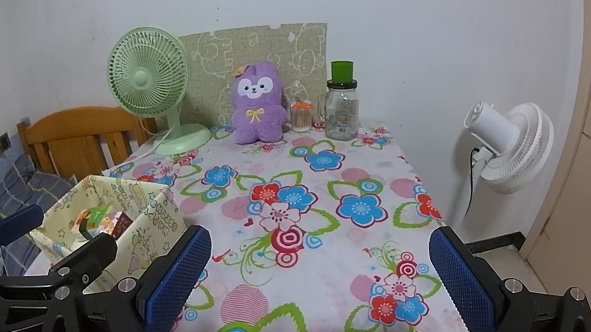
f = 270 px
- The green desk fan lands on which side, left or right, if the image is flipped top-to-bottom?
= left
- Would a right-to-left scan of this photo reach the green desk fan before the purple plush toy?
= no
